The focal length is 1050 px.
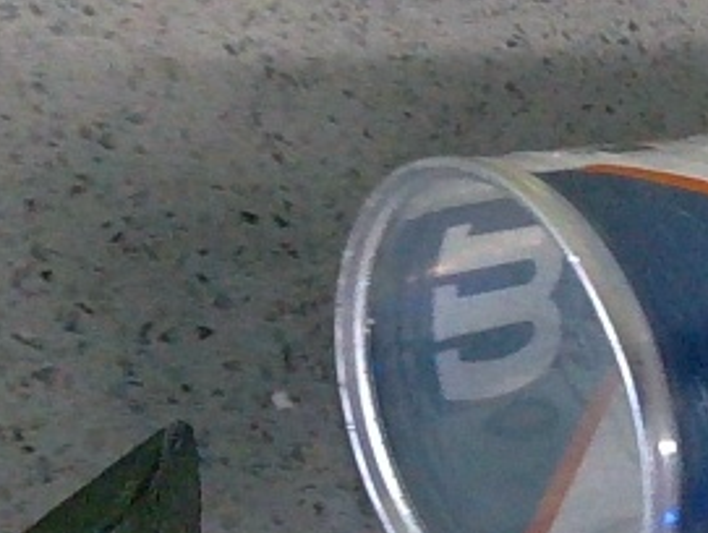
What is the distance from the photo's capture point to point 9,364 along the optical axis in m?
0.16

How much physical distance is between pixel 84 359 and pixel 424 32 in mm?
91

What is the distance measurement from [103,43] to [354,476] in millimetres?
82

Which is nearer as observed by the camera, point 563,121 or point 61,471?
point 61,471

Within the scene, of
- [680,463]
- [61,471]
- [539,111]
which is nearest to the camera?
[680,463]

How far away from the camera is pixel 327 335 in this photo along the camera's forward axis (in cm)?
18.2

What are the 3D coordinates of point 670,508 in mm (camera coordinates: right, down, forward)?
(37, 29, 119)

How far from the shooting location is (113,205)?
0.17 m

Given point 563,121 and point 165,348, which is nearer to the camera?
point 165,348

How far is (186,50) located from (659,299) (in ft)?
0.32

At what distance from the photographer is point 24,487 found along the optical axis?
6.17 inches

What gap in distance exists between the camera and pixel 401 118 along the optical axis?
0.20 metres

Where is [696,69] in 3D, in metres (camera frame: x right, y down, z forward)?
(0.081, -0.047, 0.238)

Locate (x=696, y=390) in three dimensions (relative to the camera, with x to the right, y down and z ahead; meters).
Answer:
(0.041, 0.015, 0.121)

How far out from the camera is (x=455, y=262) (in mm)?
157

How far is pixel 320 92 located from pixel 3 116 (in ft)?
0.17

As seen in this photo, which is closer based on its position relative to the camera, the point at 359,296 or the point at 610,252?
the point at 610,252

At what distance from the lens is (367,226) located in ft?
0.51

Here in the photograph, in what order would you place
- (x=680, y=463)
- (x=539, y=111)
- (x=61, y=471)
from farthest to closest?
(x=539, y=111) → (x=61, y=471) → (x=680, y=463)

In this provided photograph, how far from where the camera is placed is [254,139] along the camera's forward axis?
185mm

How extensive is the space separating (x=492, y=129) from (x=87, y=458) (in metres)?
0.10

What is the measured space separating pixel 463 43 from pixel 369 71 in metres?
0.02

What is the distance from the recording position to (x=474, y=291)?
15.9 cm
